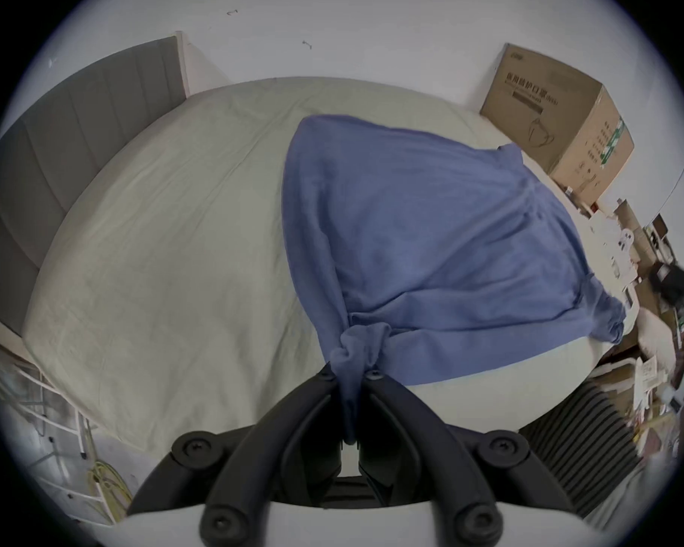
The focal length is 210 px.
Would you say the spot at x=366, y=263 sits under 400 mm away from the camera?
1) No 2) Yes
2
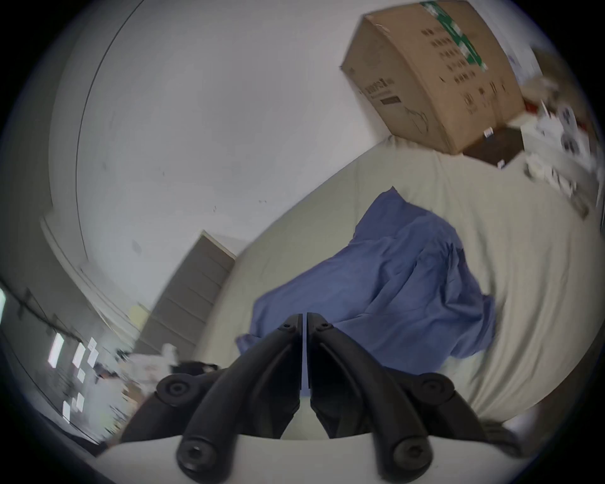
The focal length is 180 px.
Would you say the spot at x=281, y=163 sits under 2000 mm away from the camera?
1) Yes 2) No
1
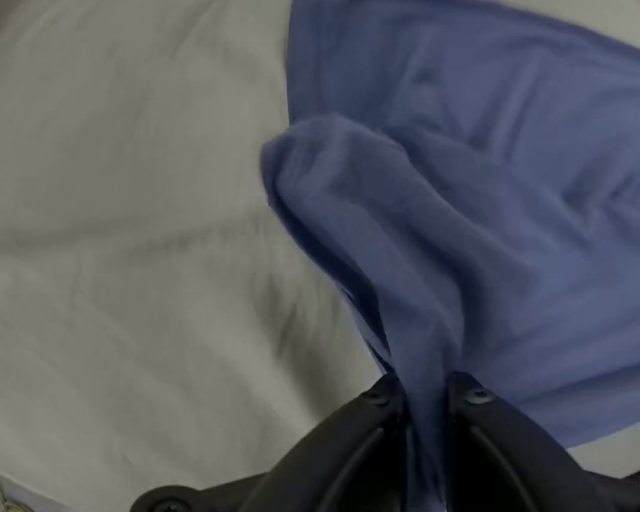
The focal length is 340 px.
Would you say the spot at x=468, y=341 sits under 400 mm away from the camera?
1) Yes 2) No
1
